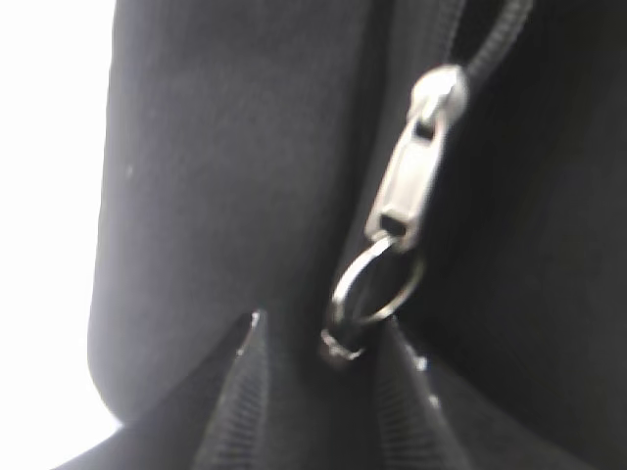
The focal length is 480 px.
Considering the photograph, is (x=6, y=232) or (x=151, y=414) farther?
(x=6, y=232)

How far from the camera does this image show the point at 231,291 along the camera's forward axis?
0.126 m

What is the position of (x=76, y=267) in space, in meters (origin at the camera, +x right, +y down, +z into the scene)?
(-0.093, 0.019, 0.190)

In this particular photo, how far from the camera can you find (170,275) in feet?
0.423

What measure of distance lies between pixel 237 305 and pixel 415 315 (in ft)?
0.150

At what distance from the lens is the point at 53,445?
0.133 meters

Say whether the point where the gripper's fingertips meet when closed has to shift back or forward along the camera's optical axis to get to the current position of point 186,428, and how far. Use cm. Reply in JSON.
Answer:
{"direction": "back", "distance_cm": 5.0}

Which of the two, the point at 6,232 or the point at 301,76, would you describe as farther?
the point at 6,232

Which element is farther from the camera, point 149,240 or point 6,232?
point 6,232

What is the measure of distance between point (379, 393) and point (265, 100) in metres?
0.075

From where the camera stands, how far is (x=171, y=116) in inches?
4.74

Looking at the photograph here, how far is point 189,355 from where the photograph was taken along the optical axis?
129mm

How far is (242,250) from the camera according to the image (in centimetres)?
12.3

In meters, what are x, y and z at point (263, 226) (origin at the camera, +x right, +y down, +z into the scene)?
(-0.013, 0.002, 0.121)

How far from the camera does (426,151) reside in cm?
9.1

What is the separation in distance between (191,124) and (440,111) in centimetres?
6.2

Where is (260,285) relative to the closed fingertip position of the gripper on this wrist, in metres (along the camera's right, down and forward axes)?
(-0.016, -0.015, 0.003)

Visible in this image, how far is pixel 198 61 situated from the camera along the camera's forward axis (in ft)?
0.387

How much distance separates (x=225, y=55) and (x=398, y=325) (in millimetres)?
76

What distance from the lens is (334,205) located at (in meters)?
0.117

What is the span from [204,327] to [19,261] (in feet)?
0.337

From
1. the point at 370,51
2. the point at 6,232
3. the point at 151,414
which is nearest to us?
the point at 151,414

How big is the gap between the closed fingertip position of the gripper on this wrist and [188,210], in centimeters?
4.9

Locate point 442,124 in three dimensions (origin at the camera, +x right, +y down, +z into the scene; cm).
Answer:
(2.4, -1.7, 9.0)

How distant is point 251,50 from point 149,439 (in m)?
0.087

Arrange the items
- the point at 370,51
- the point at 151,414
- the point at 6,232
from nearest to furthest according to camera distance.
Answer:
the point at 151,414, the point at 370,51, the point at 6,232

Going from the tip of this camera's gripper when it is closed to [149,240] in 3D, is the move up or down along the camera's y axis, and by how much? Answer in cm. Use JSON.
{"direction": "up", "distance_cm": 2.6}
